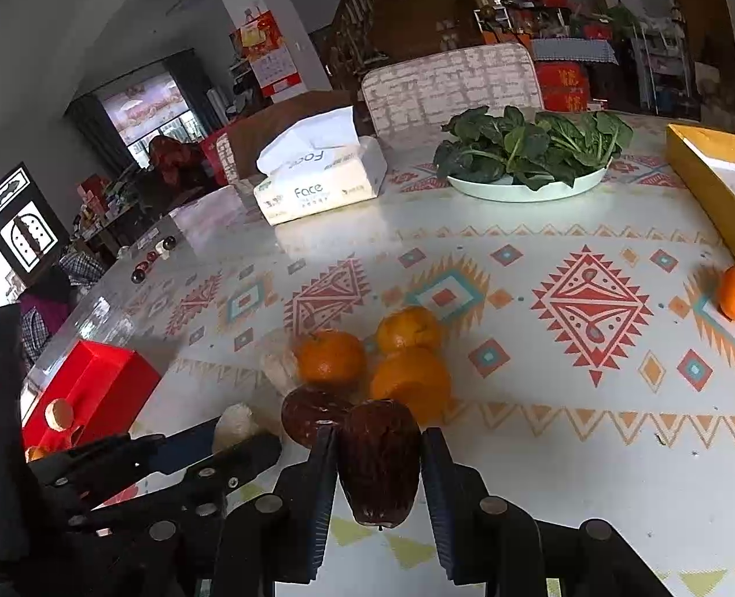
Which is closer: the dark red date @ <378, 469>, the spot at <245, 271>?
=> the dark red date @ <378, 469>
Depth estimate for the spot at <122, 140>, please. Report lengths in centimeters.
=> approx. 430.3 centimeters
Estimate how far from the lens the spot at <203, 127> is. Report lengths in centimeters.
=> approx. 558.0 centimeters
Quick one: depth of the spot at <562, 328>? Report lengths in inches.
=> approx. 6.6 inches
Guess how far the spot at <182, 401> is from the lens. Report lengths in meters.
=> approx. 0.236 meters
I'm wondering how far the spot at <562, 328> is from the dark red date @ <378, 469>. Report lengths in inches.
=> approx. 5.0 inches
